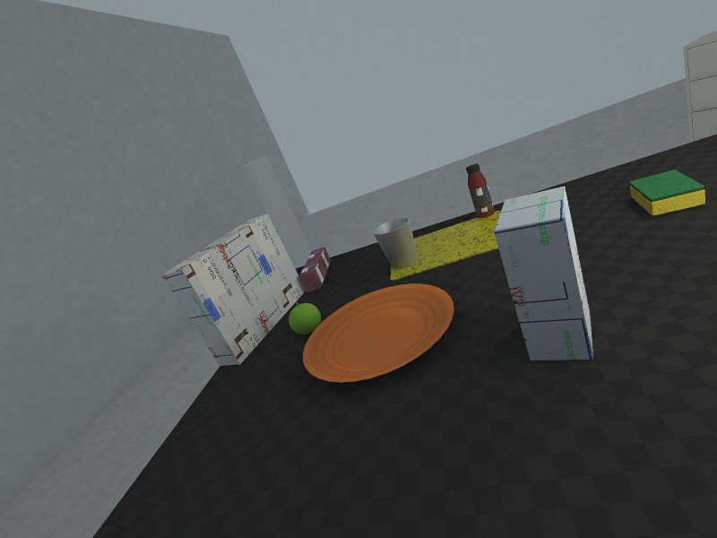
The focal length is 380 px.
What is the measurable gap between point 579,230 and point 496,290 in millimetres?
216

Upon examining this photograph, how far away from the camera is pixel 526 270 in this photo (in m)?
0.406

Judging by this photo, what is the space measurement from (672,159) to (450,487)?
2.848 feet

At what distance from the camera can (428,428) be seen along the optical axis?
428 millimetres

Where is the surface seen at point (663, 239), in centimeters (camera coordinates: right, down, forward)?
(45.7, -4.4, 57.4)

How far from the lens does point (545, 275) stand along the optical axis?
1.313 feet

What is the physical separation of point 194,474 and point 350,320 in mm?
336

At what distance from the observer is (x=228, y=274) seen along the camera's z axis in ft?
2.484

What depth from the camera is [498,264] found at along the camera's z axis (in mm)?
700

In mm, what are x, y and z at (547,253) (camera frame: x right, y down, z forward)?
(191, -16, 388)

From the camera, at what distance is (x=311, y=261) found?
3.300 feet

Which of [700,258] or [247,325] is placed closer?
[700,258]

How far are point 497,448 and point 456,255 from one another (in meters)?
0.475

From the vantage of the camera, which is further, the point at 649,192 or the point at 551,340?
the point at 649,192

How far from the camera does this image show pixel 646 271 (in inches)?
20.64

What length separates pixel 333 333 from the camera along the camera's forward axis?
688 mm

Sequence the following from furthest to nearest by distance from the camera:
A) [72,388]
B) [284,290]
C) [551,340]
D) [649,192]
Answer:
[72,388], [284,290], [649,192], [551,340]

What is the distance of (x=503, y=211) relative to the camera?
0.439m

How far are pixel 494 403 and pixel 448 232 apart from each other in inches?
22.35

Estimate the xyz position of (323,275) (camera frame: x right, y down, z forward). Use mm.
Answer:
(-91, 17, 985)

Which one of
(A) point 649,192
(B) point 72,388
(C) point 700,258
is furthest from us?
(B) point 72,388

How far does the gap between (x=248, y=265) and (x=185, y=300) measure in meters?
0.148

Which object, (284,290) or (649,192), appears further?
(284,290)
